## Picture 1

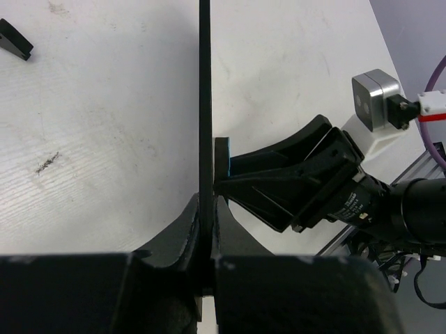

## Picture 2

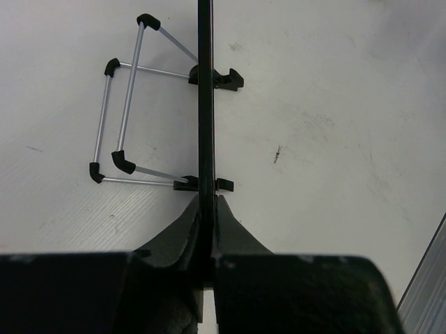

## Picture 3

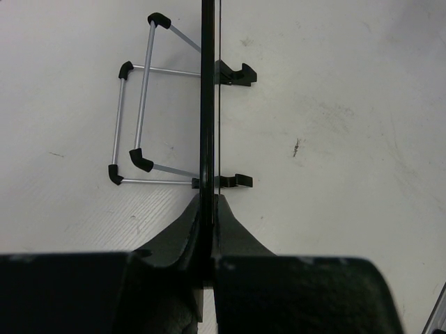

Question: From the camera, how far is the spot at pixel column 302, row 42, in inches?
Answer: 16 inches.

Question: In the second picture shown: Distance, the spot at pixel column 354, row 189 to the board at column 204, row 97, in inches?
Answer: 15 inches.

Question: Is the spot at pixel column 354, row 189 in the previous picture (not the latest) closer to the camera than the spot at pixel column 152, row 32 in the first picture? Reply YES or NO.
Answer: NO.

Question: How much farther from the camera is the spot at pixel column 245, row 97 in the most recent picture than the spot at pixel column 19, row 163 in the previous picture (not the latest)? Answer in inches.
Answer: 3 inches.

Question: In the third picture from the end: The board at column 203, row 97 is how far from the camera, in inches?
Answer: 5 inches.

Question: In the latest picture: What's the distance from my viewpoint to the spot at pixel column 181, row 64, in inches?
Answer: 15 inches.

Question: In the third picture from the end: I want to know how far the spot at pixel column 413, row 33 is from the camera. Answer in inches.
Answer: 24 inches.

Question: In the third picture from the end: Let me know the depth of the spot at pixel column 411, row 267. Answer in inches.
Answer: 22 inches.

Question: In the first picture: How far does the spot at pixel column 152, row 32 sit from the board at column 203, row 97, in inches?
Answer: 11 inches.

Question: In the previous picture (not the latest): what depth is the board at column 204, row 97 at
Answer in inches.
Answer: 4 inches.

